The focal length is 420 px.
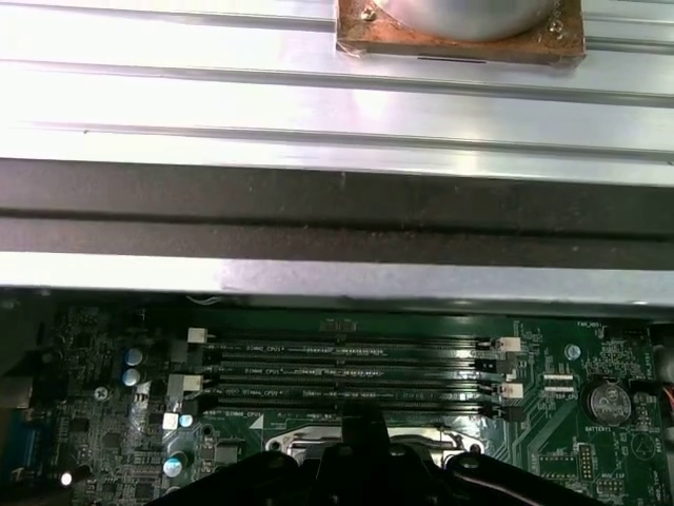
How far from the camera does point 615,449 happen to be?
0.659ft

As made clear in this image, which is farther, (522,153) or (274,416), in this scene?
(522,153)

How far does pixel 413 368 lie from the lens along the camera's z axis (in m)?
0.20

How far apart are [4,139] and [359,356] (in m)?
0.24

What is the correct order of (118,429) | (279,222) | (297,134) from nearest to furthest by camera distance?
(279,222), (118,429), (297,134)

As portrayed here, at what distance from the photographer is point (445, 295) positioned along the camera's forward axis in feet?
0.20

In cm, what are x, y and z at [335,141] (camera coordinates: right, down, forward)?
(-0.1, -7.0, 24.9)

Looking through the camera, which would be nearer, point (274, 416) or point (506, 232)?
point (506, 232)

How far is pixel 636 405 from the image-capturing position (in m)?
0.21

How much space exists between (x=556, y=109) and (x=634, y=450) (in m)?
0.20

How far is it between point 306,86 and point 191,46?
77 mm

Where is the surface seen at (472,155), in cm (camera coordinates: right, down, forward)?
(8.2, -6.2, 25.2)

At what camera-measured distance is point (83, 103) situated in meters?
0.25

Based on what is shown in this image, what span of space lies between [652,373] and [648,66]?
199 mm

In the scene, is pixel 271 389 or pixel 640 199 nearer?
pixel 640 199

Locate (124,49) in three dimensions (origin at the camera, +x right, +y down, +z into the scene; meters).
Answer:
(-0.131, -0.129, 0.254)

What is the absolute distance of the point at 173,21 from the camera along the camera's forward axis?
25.9 cm

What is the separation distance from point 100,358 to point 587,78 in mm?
328

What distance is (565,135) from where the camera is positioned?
0.847 ft

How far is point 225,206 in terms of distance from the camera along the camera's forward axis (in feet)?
0.20

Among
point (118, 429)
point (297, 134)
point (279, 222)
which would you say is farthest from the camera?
point (297, 134)

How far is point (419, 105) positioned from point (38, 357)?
0.796ft

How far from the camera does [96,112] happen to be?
24.5cm
